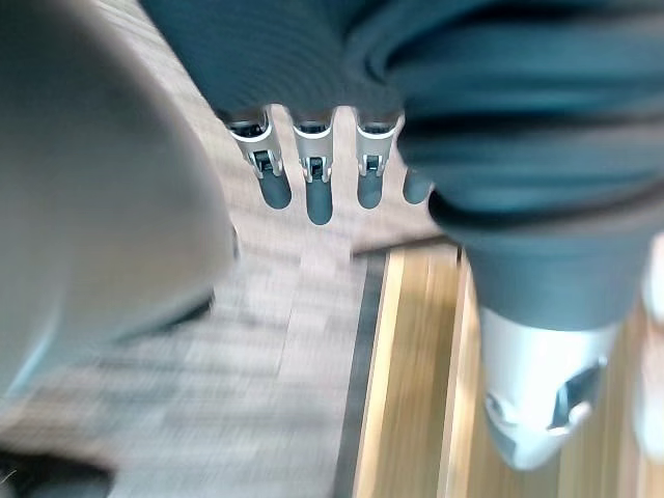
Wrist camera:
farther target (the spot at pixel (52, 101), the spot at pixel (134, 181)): spot at pixel (134, 181)
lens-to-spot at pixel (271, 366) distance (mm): 519
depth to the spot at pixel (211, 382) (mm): 478
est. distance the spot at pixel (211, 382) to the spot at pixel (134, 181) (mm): 429
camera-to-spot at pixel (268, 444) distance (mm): 512
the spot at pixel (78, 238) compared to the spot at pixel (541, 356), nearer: spot at pixel (541, 356)
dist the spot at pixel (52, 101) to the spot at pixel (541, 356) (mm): 152
